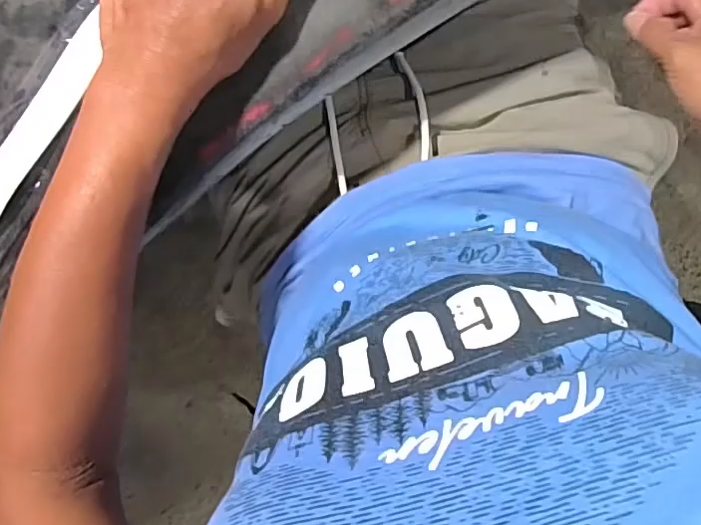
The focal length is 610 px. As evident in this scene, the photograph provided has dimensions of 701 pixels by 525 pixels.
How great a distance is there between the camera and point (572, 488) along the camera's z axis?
0.594ft

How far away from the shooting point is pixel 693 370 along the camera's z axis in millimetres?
206

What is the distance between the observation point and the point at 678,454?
0.577 feet

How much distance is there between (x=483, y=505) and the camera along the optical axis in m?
0.187

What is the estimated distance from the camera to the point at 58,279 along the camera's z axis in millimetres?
274

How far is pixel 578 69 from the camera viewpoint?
1.360ft

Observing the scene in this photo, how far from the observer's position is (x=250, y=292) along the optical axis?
49.0 centimetres

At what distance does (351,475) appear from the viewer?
21.5 cm

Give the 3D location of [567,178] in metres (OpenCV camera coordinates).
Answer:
(0.149, -0.059, 0.402)

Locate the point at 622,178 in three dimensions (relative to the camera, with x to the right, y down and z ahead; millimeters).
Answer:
(201, -62, 421)

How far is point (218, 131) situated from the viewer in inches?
12.79
